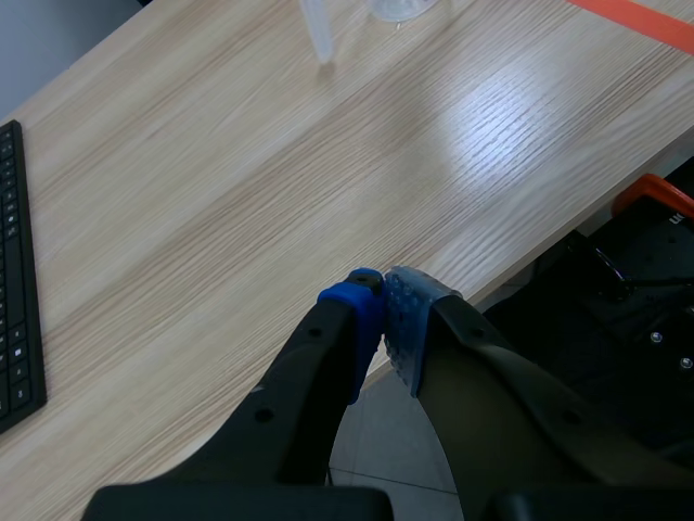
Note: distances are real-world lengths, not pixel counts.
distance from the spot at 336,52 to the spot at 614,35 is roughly 22.1 cm
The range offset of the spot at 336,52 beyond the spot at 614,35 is 9.7 cm.
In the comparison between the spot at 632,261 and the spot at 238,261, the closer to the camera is the spot at 238,261.
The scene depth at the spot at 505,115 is 29.6 cm.
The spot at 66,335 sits 35.6 cm from the camera.
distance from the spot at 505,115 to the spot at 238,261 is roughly 22.1 cm
